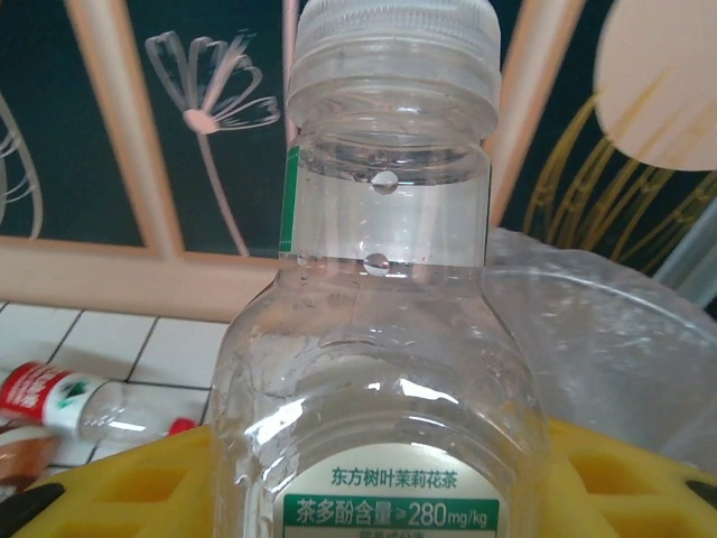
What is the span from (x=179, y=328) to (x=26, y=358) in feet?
0.575

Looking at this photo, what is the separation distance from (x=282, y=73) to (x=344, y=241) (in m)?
0.341

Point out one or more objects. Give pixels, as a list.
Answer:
- clear bottle (387, 336)

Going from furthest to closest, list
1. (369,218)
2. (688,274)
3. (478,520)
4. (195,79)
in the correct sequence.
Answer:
(688,274) > (195,79) > (369,218) > (478,520)

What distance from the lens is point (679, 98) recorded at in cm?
37.8

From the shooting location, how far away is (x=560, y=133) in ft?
1.325

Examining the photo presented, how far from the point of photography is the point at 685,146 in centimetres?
40.8

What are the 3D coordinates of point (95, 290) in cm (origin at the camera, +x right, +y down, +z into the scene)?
(-33.8, 2.2, 56.6)

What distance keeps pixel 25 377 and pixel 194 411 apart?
6.62 inches

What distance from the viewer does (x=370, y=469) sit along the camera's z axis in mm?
57

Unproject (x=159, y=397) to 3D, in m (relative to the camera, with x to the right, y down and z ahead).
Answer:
(-0.228, 0.142, 0.504)

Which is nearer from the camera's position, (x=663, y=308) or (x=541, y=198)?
(x=663, y=308)

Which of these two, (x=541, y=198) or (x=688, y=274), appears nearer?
(x=541, y=198)

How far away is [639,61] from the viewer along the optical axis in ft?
1.174

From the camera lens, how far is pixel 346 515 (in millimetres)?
56

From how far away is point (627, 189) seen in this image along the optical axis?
1.452ft

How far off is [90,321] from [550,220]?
1.890ft

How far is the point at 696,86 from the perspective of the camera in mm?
371
